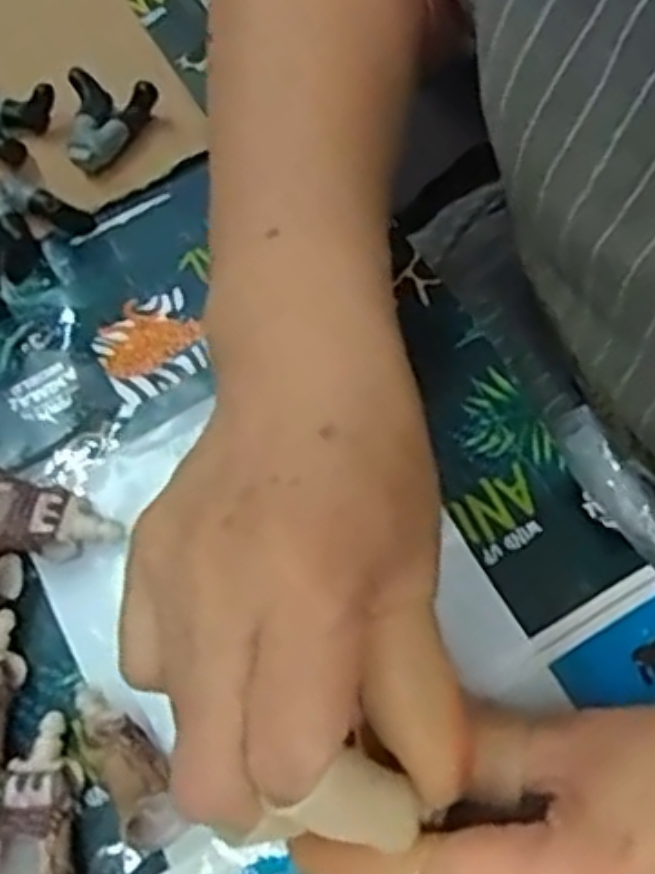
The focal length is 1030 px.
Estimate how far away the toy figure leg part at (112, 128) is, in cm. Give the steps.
Opposite edges: (89, 73), (89, 176)
Real span ≈ 4.2 cm
Span in pixels = 176 - 73 = 103 px
Depth = focal length * real span / span in pixels = 1030 * 4.2 / 103 = 42.0 cm
